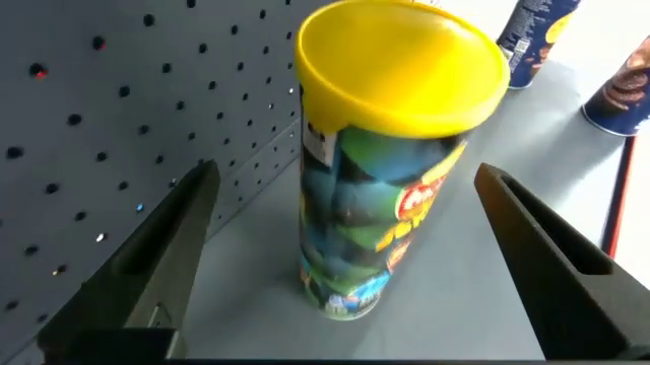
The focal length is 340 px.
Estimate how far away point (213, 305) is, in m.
0.271
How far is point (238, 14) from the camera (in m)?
0.221
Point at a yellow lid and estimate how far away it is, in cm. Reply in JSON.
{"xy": [404, 72], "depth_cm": 10.9}
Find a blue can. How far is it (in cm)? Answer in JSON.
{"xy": [540, 16], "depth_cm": 37.2}
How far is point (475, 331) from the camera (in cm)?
26.3
